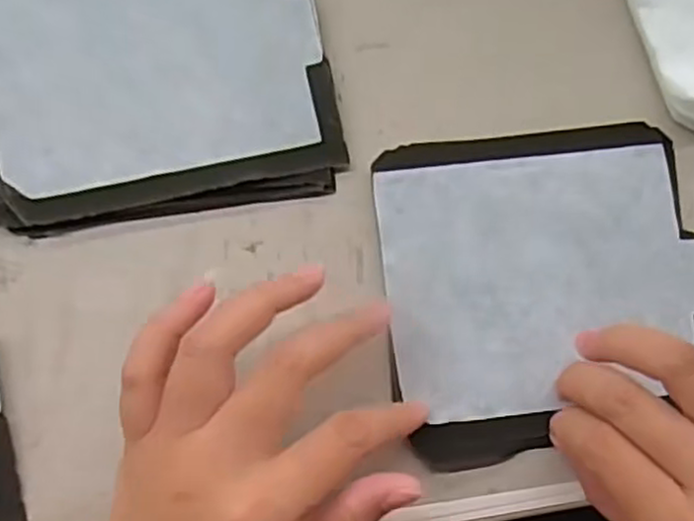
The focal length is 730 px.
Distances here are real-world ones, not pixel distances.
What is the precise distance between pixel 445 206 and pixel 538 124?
0.054m

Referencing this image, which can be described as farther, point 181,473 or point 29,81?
point 29,81

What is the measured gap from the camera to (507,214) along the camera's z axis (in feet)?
1.002

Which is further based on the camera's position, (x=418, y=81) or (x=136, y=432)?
(x=418, y=81)

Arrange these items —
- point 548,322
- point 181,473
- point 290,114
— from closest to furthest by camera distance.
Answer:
point 181,473 < point 548,322 < point 290,114

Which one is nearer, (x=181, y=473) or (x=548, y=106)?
(x=181, y=473)

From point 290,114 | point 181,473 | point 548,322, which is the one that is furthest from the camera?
point 290,114

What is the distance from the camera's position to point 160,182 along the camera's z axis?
1.075 feet

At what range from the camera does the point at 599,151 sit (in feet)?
0.998

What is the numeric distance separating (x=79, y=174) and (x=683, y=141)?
0.836 feet

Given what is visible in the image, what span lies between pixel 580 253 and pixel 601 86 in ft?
0.245

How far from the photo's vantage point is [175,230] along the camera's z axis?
328 mm

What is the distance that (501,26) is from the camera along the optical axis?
0.326m

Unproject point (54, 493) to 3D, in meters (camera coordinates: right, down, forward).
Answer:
(-0.112, 0.094, 0.310)

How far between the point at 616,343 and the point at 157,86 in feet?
0.703

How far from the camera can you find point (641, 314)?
0.946ft

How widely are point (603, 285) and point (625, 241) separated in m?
0.021

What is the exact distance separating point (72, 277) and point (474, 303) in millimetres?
165

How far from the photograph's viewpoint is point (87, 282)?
327 millimetres

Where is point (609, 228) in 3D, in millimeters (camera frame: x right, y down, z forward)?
(112, -14, 295)

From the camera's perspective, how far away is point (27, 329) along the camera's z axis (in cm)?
32.4

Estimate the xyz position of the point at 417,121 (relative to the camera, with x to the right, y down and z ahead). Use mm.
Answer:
(33, -60, 324)

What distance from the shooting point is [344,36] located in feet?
1.101
